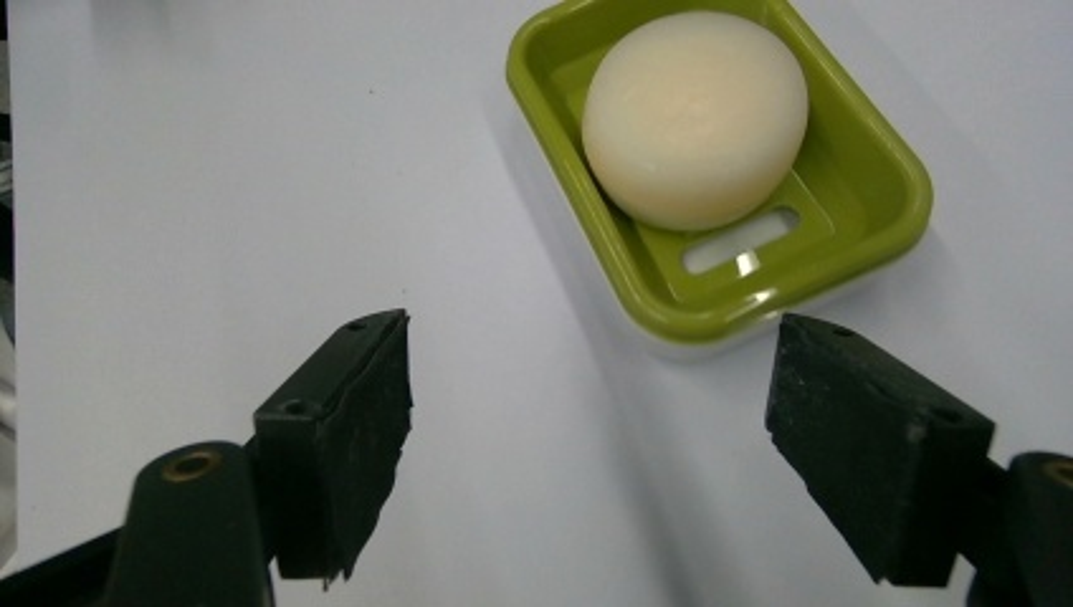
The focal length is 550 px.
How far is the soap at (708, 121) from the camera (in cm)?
15.8
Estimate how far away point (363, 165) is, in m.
0.229
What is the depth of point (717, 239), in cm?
18.7
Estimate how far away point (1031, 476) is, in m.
0.060
